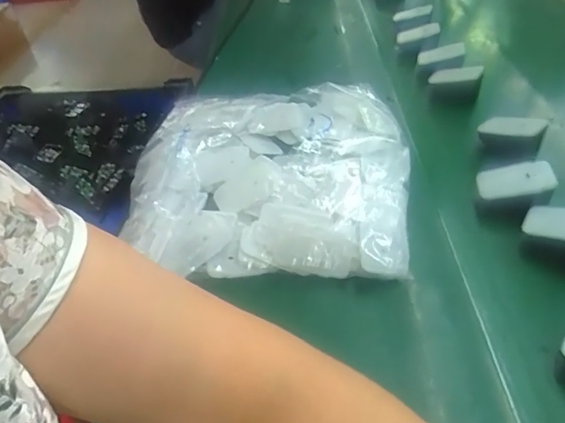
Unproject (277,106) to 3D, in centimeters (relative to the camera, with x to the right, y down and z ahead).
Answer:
(-0.6, -13.3, 58.4)

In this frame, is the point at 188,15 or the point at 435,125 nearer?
the point at 435,125

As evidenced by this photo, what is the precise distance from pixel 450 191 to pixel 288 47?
26.93 inches

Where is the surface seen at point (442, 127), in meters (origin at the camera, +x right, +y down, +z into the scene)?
(0.258, -0.136, 0.746)

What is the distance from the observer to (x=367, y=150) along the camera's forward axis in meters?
0.494

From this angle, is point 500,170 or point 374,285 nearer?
point 374,285

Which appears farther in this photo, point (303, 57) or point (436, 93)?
point (303, 57)

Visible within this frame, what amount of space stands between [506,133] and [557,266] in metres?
0.193

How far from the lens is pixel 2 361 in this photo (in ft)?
0.503

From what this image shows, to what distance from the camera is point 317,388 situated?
217mm

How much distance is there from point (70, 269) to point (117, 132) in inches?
31.52

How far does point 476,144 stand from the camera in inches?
21.33

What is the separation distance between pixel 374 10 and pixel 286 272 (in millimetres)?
742

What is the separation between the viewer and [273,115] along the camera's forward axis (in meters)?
0.581

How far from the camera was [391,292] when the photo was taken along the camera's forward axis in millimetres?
393

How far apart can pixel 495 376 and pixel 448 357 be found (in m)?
0.034

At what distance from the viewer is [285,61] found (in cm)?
106.8

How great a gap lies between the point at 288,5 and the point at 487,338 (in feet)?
2.594

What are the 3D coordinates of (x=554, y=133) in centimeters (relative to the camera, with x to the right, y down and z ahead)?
(32.4, -9.3, 54.9)

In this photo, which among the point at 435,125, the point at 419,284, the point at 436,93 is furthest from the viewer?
the point at 435,125

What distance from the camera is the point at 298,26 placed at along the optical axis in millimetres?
948

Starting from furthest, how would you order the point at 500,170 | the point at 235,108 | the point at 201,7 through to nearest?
the point at 201,7, the point at 235,108, the point at 500,170

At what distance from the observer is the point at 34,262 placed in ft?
0.571
